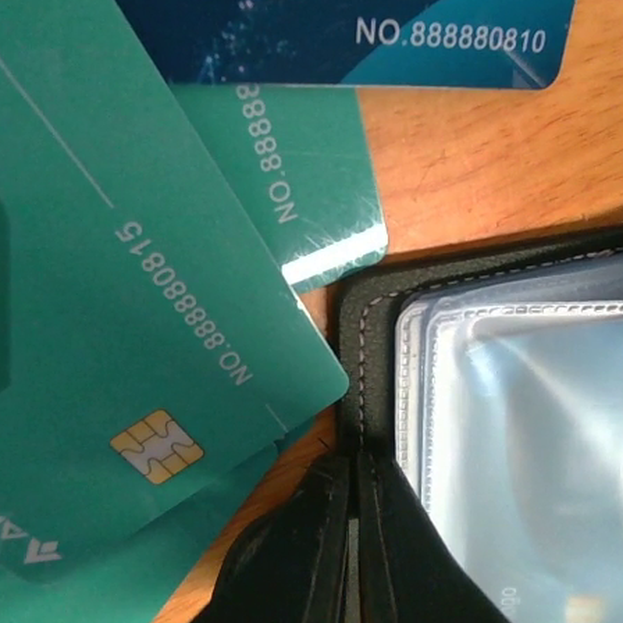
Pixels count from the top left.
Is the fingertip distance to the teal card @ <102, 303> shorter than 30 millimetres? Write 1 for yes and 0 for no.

0

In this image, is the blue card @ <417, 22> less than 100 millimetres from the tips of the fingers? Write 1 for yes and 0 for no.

1

